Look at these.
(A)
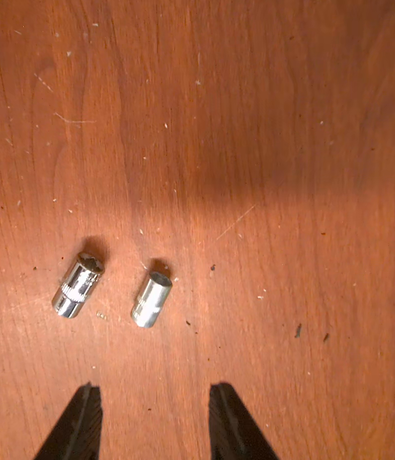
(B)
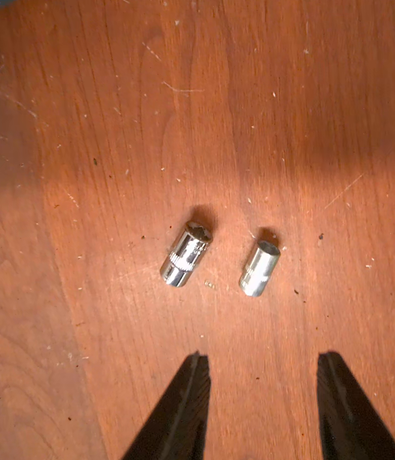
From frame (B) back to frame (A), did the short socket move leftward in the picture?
yes
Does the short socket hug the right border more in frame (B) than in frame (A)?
yes
